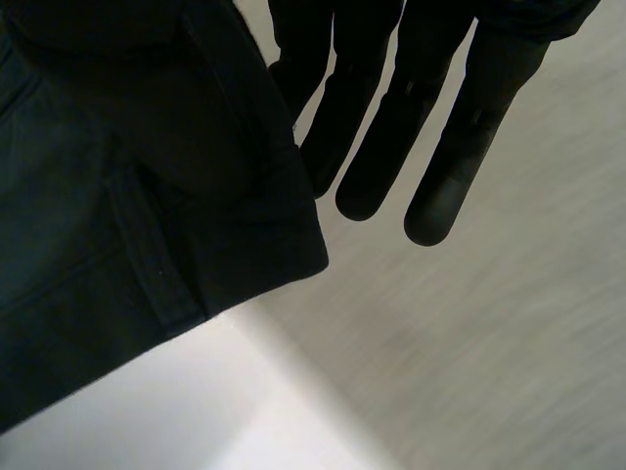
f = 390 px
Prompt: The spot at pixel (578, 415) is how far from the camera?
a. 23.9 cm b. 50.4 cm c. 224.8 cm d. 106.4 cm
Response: b.

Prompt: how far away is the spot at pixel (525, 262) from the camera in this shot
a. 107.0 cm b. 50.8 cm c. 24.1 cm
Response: b.

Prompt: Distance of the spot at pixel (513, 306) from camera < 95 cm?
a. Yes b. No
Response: a.

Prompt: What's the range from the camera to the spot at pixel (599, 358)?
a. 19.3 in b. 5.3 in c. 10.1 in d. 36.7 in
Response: a.

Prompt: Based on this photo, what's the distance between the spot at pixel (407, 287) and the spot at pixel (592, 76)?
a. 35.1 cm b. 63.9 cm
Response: a.

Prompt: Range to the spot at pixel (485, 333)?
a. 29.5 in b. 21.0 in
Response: b.

